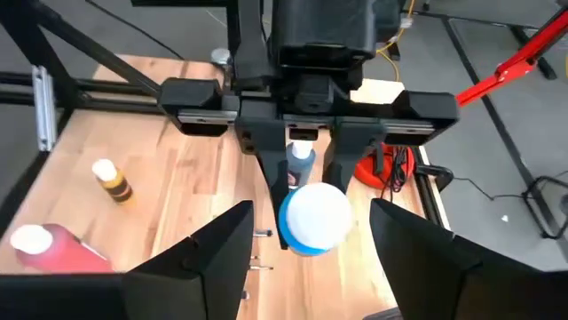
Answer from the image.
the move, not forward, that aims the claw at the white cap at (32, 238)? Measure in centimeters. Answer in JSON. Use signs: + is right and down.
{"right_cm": -28.9, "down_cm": 13.1}
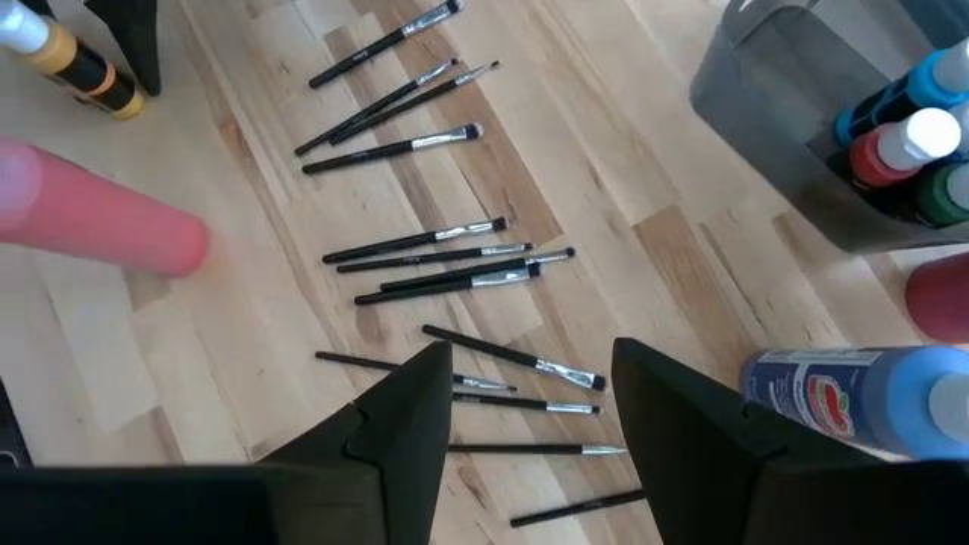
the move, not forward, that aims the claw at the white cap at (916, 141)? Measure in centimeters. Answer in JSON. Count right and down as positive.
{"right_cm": 20.8, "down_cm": -3.1}
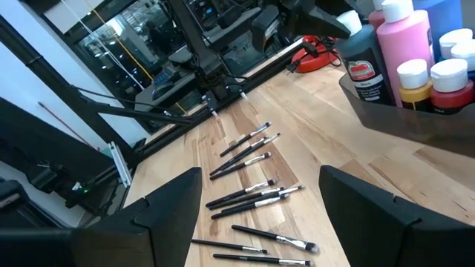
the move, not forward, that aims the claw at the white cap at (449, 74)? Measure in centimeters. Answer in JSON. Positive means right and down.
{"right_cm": 18.5, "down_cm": -2.9}
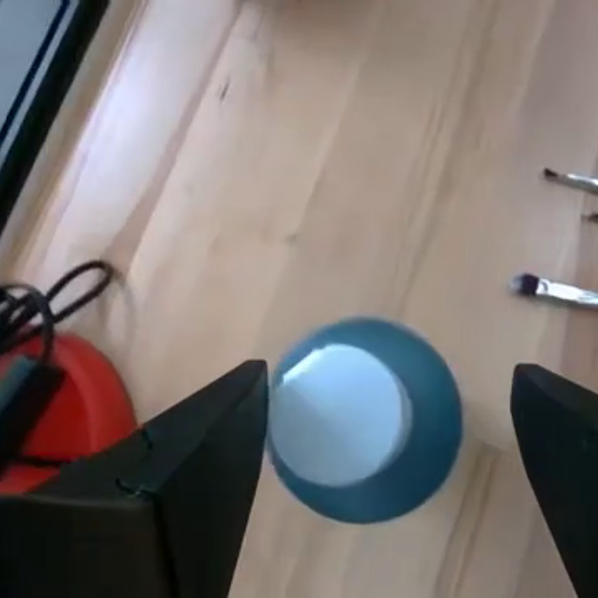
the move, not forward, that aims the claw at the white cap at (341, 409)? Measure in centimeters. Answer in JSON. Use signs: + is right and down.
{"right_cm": -1.0, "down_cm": 0.1}
